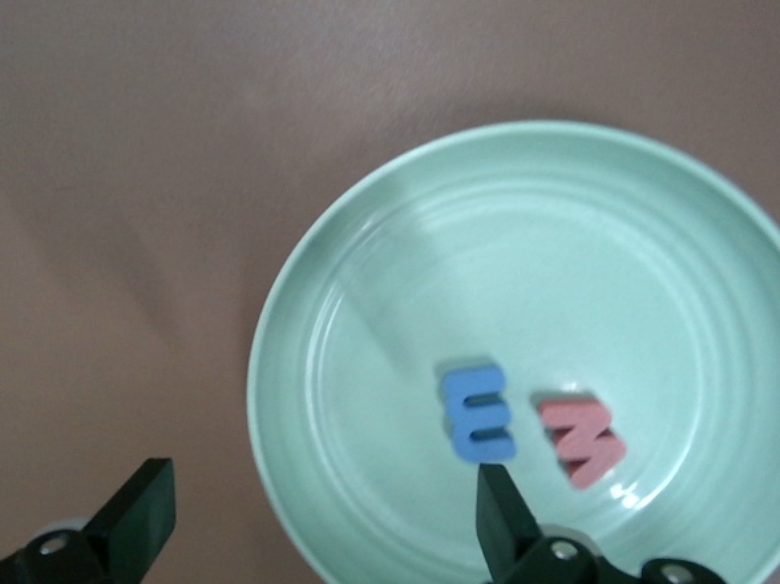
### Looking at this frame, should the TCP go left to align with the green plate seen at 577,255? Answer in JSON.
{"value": false}

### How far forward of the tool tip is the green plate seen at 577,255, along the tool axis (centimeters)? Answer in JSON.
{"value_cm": 3.3}

